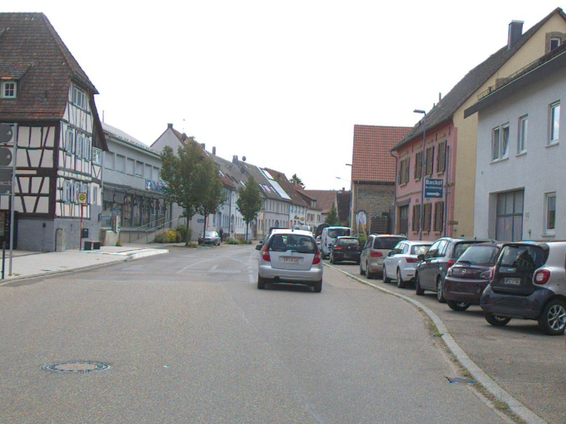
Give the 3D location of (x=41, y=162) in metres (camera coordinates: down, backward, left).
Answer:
(-2.41, -41.82, 12.47)

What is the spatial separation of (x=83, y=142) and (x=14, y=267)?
19.2 metres

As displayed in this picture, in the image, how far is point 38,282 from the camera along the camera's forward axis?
913 inches

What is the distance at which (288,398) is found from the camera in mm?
7537

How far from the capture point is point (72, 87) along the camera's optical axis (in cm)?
4419

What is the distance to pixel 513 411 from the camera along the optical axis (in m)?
7.23

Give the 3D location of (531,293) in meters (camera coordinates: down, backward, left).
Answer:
(1.34, -13.78, -4.26)

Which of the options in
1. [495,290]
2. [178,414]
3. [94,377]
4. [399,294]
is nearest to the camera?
[178,414]

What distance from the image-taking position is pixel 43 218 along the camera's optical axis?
1641 inches

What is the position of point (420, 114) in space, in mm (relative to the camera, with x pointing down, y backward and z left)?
(-5226, -45440, -7743)

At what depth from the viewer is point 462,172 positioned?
41.6 m

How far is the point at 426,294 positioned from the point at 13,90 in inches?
1304

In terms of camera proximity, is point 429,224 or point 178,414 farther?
point 429,224

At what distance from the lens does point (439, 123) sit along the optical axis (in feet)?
140

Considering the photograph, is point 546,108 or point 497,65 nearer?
point 546,108

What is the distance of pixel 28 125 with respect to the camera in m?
41.9

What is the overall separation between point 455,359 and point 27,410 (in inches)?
227

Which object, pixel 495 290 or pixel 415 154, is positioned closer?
pixel 495 290

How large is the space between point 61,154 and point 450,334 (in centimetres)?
3269

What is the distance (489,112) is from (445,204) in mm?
8261

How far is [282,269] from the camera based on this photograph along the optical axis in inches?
827

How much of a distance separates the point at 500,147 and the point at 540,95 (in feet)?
14.9

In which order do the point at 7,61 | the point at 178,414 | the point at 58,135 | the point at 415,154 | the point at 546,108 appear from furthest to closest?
the point at 415,154, the point at 7,61, the point at 58,135, the point at 546,108, the point at 178,414
